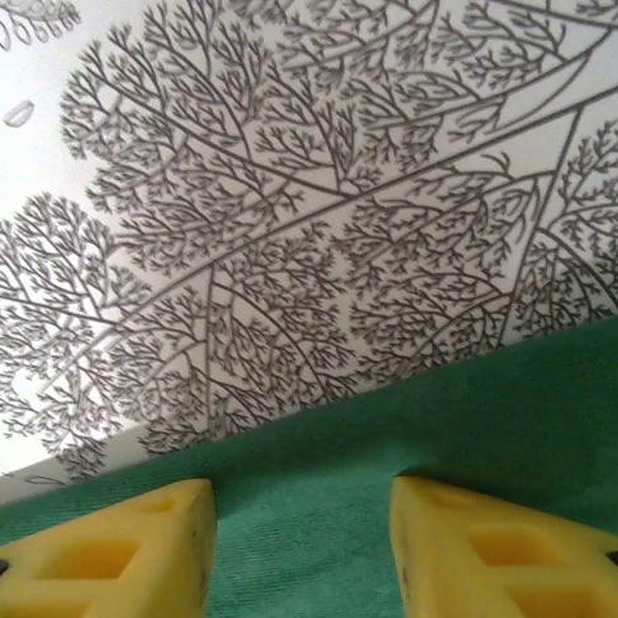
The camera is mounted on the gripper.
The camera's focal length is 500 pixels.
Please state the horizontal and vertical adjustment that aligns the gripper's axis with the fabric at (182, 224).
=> 2.1 cm to the left, then 4.8 cm up.
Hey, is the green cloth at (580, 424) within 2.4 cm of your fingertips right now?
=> No.
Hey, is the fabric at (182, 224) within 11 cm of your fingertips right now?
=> Yes.
